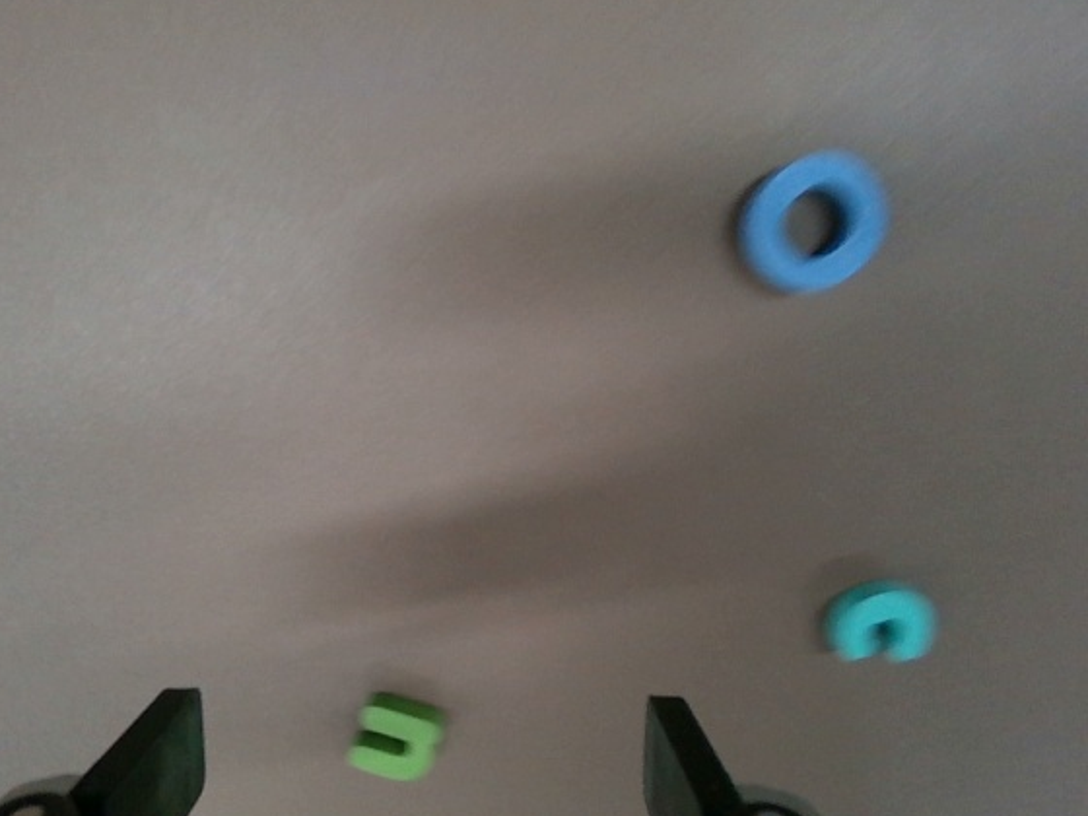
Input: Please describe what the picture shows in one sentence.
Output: The picture shows a blue ring-shaped object, a teal curved piece and a green U-shaped piece lying on a plain greyish-brown surface, with two dark gripper fingers visible at the bottom edge.
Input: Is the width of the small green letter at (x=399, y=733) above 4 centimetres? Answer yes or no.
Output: No.
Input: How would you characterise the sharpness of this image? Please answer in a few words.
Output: Somewhat blurry
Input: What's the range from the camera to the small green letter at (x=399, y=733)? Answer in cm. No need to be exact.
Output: I'd estimate 23 centimetres.
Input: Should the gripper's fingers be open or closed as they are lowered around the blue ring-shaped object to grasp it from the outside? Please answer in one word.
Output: Open
